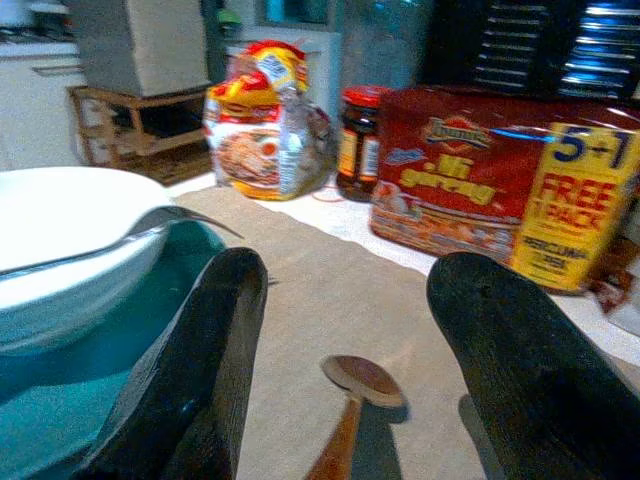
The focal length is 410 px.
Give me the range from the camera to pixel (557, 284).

294 mm

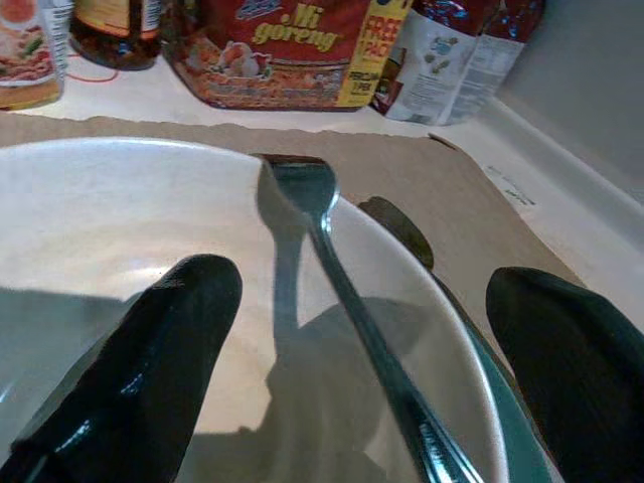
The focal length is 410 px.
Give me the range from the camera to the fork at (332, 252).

149 mm

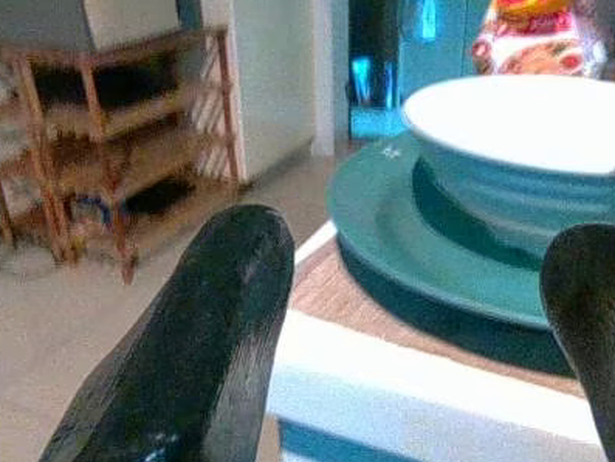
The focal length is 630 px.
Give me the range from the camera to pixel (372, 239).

293 mm

